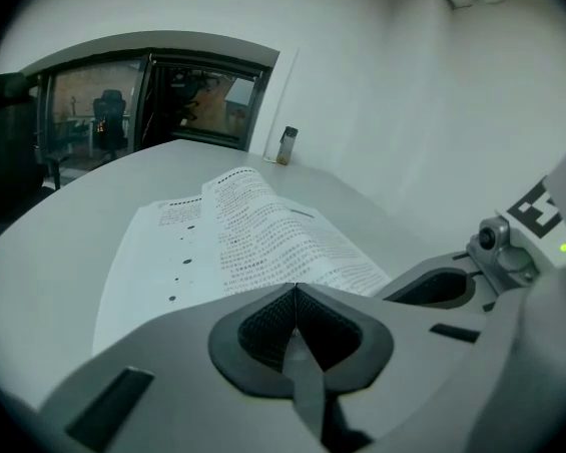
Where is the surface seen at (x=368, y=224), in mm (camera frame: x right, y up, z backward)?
(237, 1, -385)

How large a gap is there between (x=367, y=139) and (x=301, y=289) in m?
0.953

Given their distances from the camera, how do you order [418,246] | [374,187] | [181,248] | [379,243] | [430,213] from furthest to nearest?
1. [374,187]
2. [430,213]
3. [418,246]
4. [379,243]
5. [181,248]

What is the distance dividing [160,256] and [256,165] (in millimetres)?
522

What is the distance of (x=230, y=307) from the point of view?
0.238 ft

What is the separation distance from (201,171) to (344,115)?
92.5cm

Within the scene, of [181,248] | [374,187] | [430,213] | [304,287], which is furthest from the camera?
[374,187]

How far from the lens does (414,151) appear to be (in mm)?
488

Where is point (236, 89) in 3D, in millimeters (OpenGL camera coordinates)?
(-542, 1495, -1263)

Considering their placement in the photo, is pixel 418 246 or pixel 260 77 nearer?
pixel 418 246

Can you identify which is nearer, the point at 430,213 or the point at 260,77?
the point at 430,213

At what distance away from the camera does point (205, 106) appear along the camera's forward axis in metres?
1.277

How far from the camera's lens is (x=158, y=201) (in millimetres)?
218

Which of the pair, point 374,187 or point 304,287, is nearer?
point 304,287

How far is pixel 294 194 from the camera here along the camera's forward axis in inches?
16.43

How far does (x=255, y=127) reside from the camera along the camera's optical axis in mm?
737

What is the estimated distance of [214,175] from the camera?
1.230ft

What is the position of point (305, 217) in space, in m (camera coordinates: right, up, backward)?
(0.045, 0.017, -0.307)

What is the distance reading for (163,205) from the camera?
0.704 ft

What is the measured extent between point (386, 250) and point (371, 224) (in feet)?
0.376

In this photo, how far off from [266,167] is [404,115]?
72.7 centimetres

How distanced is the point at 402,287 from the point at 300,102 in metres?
0.975

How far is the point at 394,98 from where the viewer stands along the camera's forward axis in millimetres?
516
